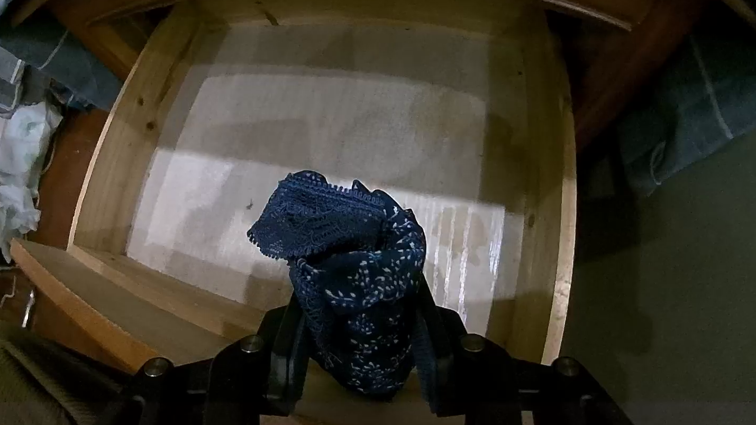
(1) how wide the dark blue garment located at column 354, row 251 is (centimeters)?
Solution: 4
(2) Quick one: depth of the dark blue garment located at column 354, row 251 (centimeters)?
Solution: 10
